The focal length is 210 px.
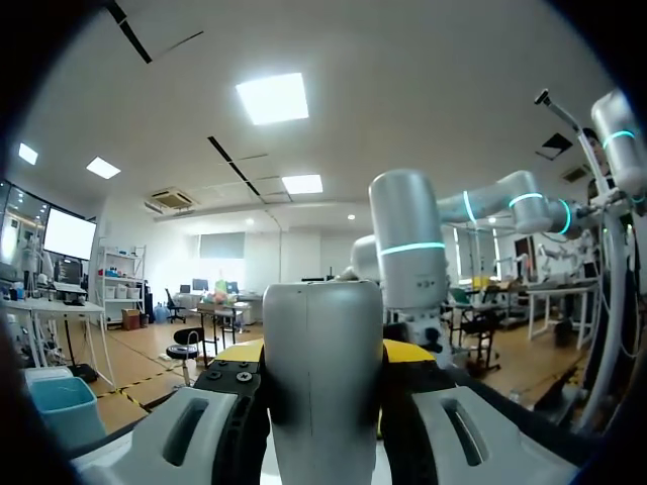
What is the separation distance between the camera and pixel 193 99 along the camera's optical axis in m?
1.324

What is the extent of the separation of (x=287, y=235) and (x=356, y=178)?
7.960 feet

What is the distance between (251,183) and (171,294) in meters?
3.704

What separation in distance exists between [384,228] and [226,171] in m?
3.132

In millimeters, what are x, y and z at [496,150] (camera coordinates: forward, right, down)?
(2021, 2321, -1382)

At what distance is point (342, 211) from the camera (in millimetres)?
4454

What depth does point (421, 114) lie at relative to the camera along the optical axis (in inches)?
69.04

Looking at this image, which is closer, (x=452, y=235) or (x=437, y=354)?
(x=437, y=354)

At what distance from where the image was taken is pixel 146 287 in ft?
11.508

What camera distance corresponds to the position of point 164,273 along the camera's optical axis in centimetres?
416.0

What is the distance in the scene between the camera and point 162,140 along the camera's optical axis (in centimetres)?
172.5

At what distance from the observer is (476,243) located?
4.011 meters

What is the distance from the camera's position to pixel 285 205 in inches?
158.43

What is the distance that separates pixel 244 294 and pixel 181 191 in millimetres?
2756

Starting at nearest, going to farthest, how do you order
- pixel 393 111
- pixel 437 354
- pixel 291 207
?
pixel 437 354 → pixel 393 111 → pixel 291 207

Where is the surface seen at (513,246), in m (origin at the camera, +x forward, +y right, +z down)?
(3.730, 4.442, -0.098)

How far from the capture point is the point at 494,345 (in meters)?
2.072

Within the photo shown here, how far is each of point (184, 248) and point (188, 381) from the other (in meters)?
4.619

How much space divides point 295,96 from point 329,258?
3.802 m

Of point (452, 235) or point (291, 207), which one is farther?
point (452, 235)

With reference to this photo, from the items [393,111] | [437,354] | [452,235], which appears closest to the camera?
[437,354]

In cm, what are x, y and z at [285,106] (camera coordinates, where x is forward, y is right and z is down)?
(164.1, -40.0, -133.9)

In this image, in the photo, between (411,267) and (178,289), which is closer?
(411,267)
